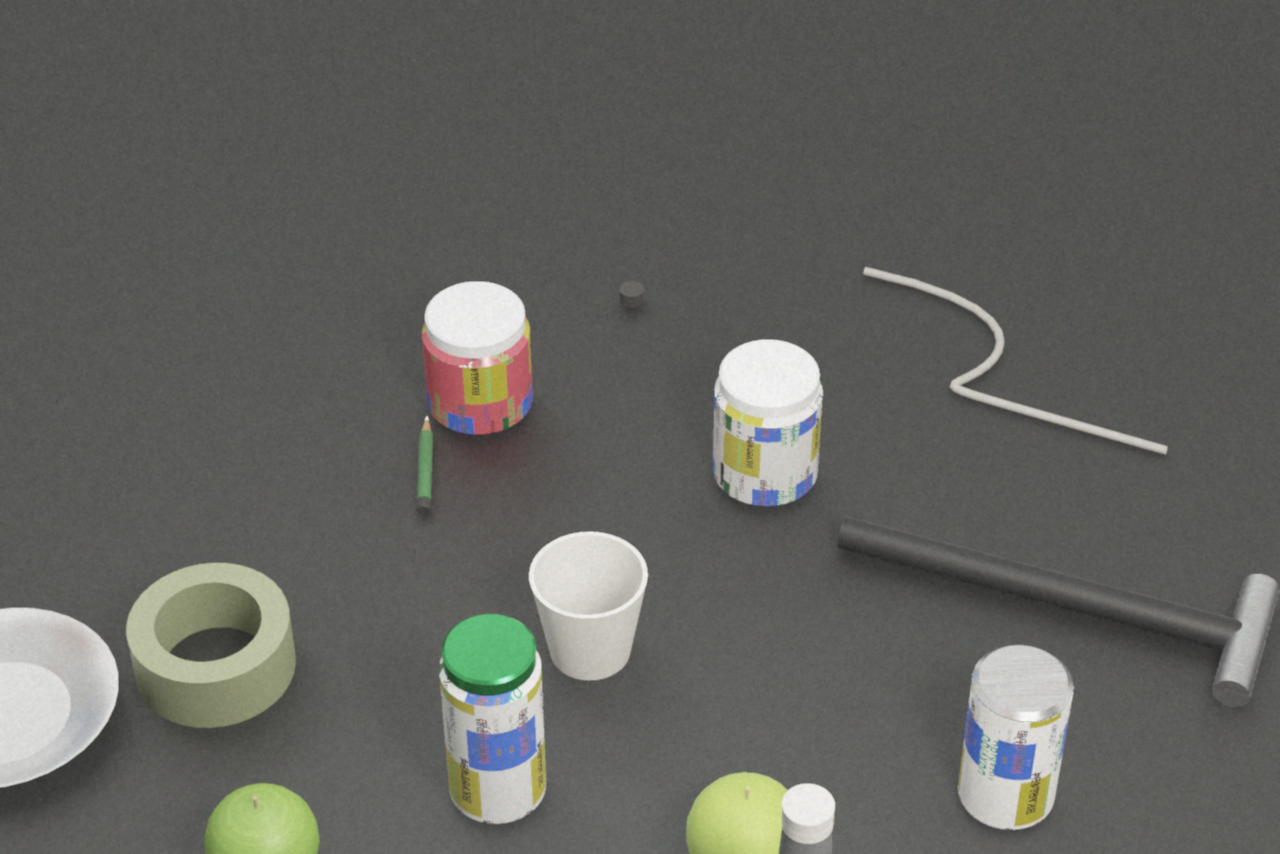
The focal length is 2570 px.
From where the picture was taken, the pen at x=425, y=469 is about one hundred ninety-nine centimetres away.
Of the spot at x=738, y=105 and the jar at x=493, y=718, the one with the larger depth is the spot at x=738, y=105.
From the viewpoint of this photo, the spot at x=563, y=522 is one hundred ninety-six centimetres away.
